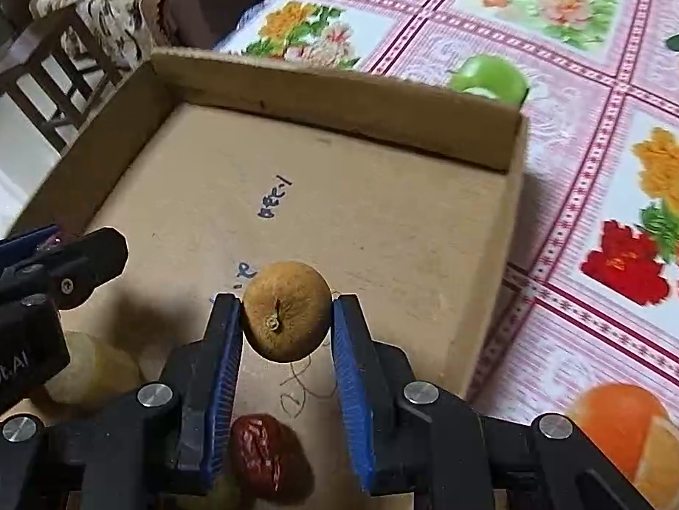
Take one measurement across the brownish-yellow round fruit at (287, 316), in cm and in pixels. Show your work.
True size ~ 2.7 cm
Edge pixels: (287, 262), (287, 363)
Size in pixels = 363 - 262 = 101 px
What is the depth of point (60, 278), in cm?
12.6
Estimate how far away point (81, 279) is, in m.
0.14
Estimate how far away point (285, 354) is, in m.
0.11
